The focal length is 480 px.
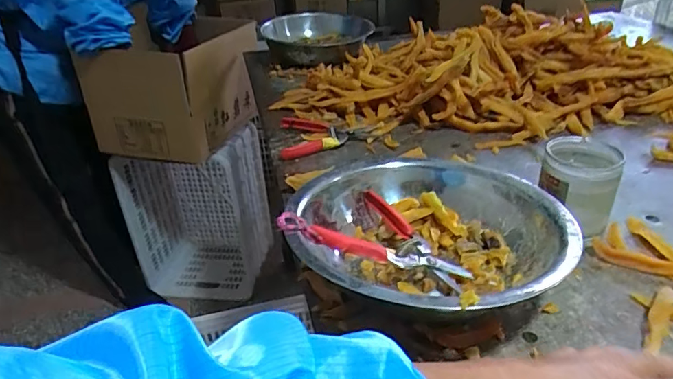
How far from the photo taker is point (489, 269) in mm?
506

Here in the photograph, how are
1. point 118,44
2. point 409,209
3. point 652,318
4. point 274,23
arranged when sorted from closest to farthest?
point 652,318 < point 409,209 < point 118,44 < point 274,23

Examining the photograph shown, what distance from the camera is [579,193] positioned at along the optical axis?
0.534 metres

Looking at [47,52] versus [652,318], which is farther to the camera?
[47,52]

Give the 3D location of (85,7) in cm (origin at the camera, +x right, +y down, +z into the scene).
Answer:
(-53.8, -39.0, 102.4)

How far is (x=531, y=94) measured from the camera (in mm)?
904

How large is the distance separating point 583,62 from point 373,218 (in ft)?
2.002

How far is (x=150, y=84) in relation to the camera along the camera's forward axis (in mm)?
1146

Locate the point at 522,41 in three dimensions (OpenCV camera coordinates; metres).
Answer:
(0.365, -0.291, 0.939)

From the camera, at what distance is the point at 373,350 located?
0.296 m

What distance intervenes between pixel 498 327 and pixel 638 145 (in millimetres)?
510

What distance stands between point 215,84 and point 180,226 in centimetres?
73.6

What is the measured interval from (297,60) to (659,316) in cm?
94.1

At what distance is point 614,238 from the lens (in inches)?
21.76

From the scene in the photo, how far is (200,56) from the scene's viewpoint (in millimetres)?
1122

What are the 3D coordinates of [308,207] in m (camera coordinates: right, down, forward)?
(-0.031, 0.020, 0.525)

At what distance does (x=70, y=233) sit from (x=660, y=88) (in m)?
1.938

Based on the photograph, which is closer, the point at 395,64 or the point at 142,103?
the point at 395,64

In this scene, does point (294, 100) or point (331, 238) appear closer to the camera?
point (331, 238)

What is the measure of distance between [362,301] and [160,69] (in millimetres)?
870

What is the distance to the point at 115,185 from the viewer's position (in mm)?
1436

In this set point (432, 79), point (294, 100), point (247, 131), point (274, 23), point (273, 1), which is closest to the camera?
point (432, 79)

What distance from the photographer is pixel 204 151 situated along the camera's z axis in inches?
49.04
